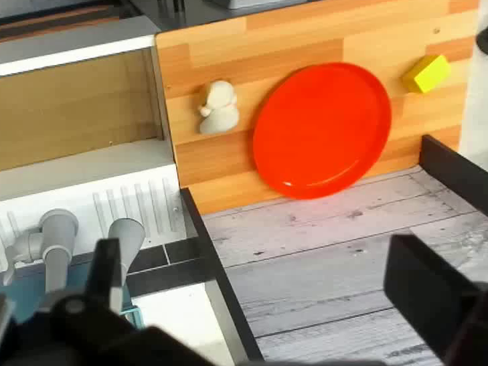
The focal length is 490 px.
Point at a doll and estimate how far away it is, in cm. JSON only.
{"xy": [219, 108], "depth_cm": 59.6}
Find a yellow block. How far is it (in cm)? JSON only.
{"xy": [426, 73], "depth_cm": 60.8}
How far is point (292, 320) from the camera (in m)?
0.495
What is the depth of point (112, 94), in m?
0.661
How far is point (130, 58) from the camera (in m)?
0.638
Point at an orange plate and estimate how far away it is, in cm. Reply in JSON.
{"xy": [322, 130], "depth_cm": 64.4}
